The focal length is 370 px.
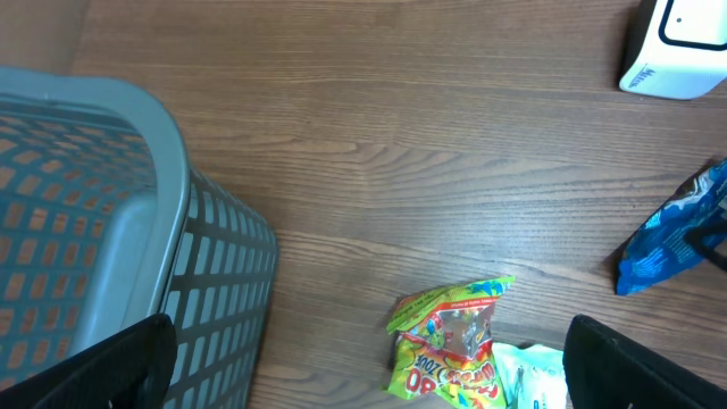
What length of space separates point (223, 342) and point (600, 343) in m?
0.307

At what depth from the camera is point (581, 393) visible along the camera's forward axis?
85 millimetres

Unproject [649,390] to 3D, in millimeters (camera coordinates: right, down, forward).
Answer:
(50, 32, 64)

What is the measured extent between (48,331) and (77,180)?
17.4 cm

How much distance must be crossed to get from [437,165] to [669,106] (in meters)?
0.279

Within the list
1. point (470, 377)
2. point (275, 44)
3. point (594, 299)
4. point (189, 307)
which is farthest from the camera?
point (275, 44)

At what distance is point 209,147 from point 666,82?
1.856 feet

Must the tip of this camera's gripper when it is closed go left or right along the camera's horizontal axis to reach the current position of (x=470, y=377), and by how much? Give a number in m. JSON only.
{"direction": "right", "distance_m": 0.110}

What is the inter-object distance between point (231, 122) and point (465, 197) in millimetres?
334

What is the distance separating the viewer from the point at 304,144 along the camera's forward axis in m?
0.493

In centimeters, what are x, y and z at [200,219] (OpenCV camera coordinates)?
(-11.0, 1.0, 24.5)

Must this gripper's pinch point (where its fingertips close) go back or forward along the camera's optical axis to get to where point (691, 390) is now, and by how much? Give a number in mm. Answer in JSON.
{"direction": "back", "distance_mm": 36}

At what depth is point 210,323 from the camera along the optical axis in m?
0.282

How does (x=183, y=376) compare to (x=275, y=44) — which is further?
(x=275, y=44)

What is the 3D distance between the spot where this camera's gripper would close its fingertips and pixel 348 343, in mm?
368

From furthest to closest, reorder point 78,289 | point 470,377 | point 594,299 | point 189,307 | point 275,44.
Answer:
1. point 275,44
2. point 78,289
3. point 594,299
4. point 470,377
5. point 189,307

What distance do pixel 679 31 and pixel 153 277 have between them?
51.7 centimetres

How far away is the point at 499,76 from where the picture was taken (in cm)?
46.9

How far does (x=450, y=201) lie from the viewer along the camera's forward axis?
1.477ft

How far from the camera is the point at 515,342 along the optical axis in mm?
412

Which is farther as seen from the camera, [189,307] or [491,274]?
[491,274]

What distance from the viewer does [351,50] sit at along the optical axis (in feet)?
1.666

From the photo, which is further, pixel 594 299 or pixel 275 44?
pixel 275 44

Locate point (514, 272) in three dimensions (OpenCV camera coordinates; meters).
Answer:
(0.172, 0.077, 0.425)

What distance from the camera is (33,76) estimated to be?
22.7cm

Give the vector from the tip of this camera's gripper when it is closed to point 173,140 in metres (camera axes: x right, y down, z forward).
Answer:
(-0.102, -0.069, 0.101)

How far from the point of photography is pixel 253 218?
36.6cm
